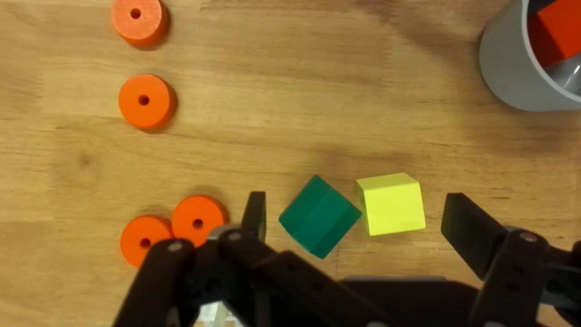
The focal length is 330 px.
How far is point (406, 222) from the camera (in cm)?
20.0
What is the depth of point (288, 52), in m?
0.231
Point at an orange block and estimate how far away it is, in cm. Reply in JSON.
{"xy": [555, 23], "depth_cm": 19.0}
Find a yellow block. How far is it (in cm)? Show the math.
Location: (390, 193)
Edge pixels: (386, 175), (395, 232)
Apparent size = √((395 - 386)² + (232 - 175)²) = 58 px
Physical size ≈ 3.7 cm
Depth = focal length · physical size / apparent size = 330 · 3.7 / 58 = 21.1 cm
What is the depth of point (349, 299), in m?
0.077
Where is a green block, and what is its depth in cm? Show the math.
Location: (317, 219)
Edge pixels: (298, 242), (339, 193)
Apparent size = √((339 - 298)² + (242 - 193)²) = 64 px
Physical size ≈ 3.7 cm
Depth = focal length · physical size / apparent size = 330 · 3.7 / 64 = 19.1 cm
